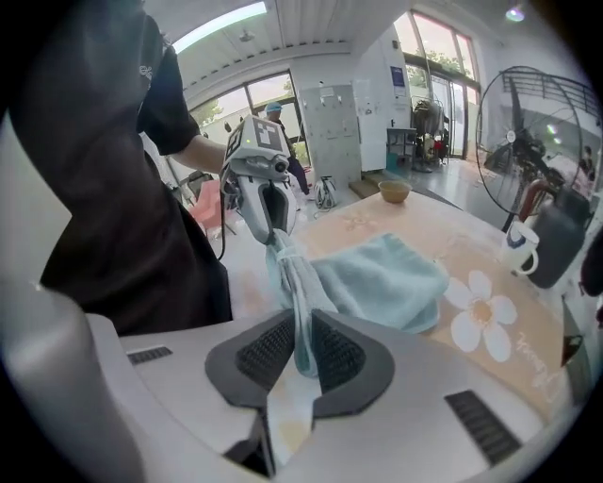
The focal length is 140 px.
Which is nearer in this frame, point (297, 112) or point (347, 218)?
point (347, 218)

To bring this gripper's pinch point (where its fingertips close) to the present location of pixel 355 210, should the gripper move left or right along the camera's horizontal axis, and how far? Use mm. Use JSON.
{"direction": "right", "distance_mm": 172}

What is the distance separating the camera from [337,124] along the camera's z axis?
2017 millimetres

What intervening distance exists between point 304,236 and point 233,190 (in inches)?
8.77

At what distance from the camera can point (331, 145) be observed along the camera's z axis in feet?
7.33

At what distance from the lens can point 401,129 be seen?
81.16 inches

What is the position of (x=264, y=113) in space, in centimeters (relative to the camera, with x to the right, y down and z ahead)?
(-83.7, -263.5, 234.0)

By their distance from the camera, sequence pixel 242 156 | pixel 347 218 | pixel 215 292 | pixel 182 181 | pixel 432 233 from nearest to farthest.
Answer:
pixel 242 156 → pixel 215 292 → pixel 432 233 → pixel 347 218 → pixel 182 181

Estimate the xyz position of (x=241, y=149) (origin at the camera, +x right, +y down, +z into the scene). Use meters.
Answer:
(-0.083, -0.119, 0.161)

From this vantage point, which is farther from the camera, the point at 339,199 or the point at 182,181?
the point at 182,181

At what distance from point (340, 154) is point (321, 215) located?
51.28 inches

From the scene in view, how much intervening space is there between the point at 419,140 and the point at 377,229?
145.91 inches

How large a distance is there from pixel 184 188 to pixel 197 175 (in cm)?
61.0

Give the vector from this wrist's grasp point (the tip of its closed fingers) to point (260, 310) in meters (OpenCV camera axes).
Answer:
(-0.071, 0.075, 0.126)

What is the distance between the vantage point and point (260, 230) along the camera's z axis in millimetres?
170

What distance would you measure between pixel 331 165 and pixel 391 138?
1428 mm

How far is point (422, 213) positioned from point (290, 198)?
1.331ft

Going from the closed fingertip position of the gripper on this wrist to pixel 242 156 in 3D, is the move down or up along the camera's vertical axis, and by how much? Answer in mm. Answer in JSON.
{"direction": "up", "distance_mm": 172}

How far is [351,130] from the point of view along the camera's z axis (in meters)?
2.06

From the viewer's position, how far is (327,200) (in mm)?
2062

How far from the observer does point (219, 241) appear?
203.8cm

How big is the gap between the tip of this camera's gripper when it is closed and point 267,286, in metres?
0.18

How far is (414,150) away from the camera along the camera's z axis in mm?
2373

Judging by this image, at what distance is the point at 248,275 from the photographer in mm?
305

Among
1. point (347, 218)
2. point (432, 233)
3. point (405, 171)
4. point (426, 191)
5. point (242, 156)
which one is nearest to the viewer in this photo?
point (242, 156)

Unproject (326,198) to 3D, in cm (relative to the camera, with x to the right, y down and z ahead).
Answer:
(32.9, -60.7, 204.6)

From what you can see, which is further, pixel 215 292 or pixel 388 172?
pixel 388 172
